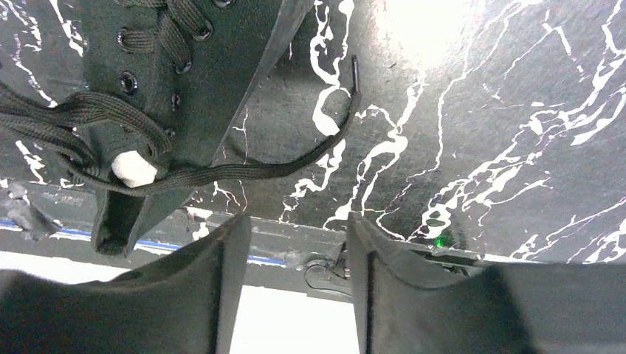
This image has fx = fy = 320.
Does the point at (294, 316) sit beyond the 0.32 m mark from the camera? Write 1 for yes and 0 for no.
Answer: 1
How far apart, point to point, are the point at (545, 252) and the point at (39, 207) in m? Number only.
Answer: 0.459
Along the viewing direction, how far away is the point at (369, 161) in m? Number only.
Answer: 0.223
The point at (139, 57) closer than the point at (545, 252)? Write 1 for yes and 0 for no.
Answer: 1
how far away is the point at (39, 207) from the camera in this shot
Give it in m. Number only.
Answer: 0.285
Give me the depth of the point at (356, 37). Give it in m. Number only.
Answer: 0.165
